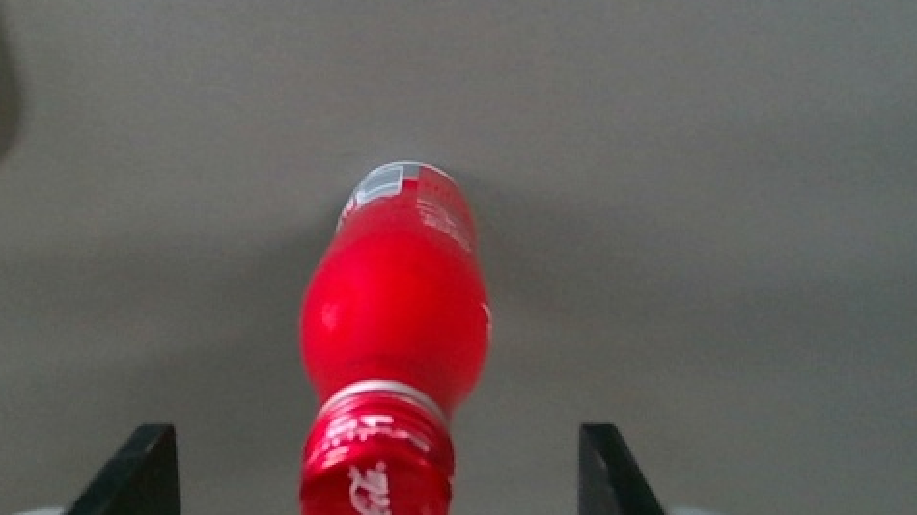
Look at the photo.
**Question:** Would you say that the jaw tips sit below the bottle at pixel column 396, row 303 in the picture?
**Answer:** Yes.

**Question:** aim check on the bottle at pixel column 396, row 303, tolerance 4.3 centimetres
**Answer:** Yes.

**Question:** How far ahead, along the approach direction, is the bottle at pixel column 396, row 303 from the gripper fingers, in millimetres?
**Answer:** 17

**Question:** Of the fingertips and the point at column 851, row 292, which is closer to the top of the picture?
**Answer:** The point at column 851, row 292.

